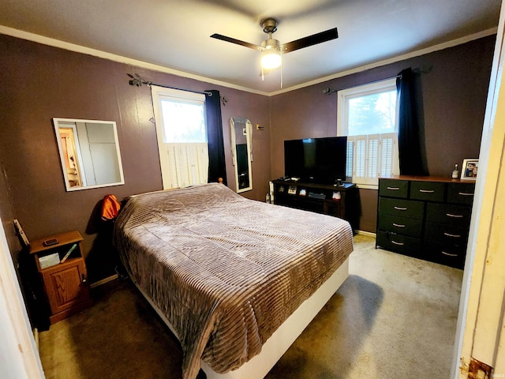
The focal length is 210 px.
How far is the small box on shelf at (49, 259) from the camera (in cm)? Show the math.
Opposite edges: (39, 263), (59, 257)
Physical span: about 19.5 cm
Apparent span = sqrt((59 - 39)^2 + (263 - 257)^2) = 21 px
Distance = focal length * physical span / apparent span = 210 * 19.5 / 21 = 195.0 cm
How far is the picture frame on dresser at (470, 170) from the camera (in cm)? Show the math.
Opposite edges: (469, 158), (469, 180)
Physical span: about 25.0 cm
Apparent span = 180 - 158 = 22 px
Distance = focal length * physical span / apparent span = 210 * 25.0 / 22 = 238.6 cm
